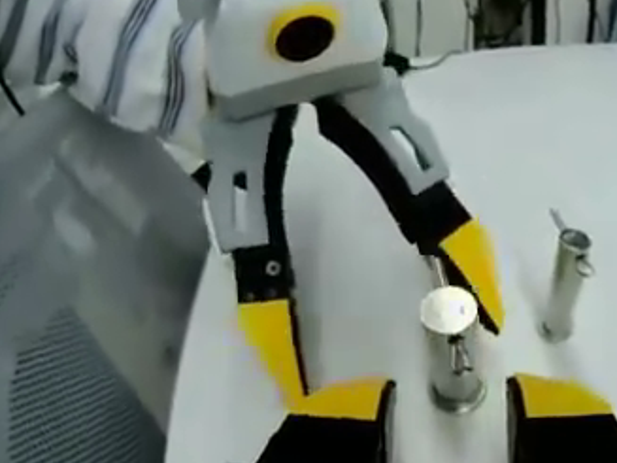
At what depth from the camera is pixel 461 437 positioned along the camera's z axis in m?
0.144

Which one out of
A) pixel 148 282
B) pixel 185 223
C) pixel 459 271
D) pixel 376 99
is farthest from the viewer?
pixel 185 223

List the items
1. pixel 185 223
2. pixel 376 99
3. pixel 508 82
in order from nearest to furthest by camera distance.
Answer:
pixel 376 99 < pixel 185 223 < pixel 508 82

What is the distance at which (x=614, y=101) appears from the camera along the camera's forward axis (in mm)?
302

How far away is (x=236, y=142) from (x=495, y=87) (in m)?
0.332

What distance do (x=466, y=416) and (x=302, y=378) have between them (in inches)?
2.83

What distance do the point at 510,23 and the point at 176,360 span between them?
2.344 m

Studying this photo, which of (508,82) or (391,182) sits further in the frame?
(508,82)

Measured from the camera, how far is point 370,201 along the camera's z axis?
28.3 centimetres

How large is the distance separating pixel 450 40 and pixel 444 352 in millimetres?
2093

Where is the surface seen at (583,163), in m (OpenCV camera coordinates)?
(0.205, -0.051, 0.246)

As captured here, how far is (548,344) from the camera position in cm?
15.9

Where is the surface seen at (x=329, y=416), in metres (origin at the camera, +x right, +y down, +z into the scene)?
(0.002, 0.044, 0.090)

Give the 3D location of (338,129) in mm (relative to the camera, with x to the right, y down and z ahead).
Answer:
(13, -47, 181)

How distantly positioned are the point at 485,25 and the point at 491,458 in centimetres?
226.0

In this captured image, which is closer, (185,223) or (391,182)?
(391,182)

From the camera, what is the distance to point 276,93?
15.8cm

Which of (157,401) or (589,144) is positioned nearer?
(157,401)

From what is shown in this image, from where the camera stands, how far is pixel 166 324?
0.250m

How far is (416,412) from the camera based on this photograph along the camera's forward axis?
16.0cm

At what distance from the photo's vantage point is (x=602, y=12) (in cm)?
136.3

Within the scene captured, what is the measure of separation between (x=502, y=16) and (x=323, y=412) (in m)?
2.366

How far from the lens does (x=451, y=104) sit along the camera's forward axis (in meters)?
0.366
